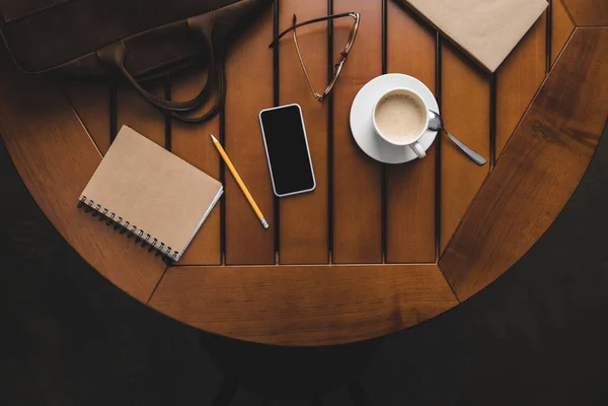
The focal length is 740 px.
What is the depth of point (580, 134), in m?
1.188
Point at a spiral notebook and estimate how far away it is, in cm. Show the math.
Position in the image: (150, 194)
Endpoints: (98, 166), (202, 223)
Size in pixels = sqrt((202 - 98)**2 + (223 - 166)**2) = 119 px
True size ~ 18.6 cm
Distance = focal length * true size / size in pixels = 740 * 18.6 / 119 = 115.7 cm
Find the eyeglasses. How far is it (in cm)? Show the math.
Position in the image: (342, 54)
Endpoints: (310, 89), (339, 13)
Size in pixels = sqrt((339 - 310)**2 + (89 - 13)**2) = 81 px
True size ~ 12.9 cm
Distance = focal length * true size / size in pixels = 740 * 12.9 / 81 = 117.9 cm
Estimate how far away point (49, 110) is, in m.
1.181
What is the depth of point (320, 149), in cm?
118.4
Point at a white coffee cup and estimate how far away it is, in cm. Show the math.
Position in the image: (402, 123)
Endpoints: (387, 91), (423, 157)
Size in pixels = sqrt((423 - 387)**2 + (157 - 91)**2) = 75 px
True size ~ 11.7 cm
Distance = focal length * true size / size in pixels = 740 * 11.7 / 75 = 115.4 cm
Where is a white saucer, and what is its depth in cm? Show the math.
Position in the image: (366, 118)
Endpoints: (377, 159), (396, 73)
Size in pixels = sqrt((396 - 377)**2 + (159 - 73)**2) = 88 px
True size ~ 14.0 cm
Distance = focal length * true size / size in pixels = 740 * 14.0 / 88 = 117.7 cm
